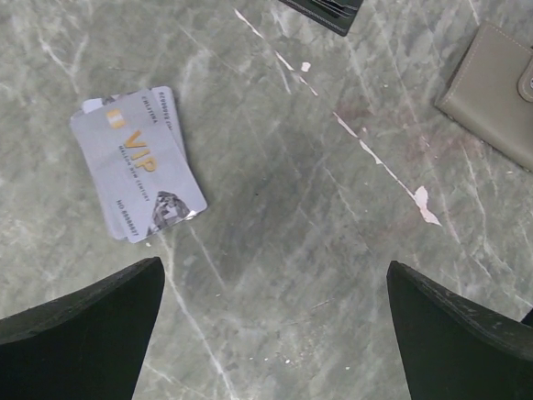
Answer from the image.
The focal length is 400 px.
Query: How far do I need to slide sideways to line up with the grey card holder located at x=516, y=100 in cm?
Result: 17.2 cm to the right.
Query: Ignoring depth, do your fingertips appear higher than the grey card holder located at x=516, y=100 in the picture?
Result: No.
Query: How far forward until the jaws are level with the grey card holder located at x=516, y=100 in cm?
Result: 17.6 cm.
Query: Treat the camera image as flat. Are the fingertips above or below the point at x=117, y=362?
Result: Above.
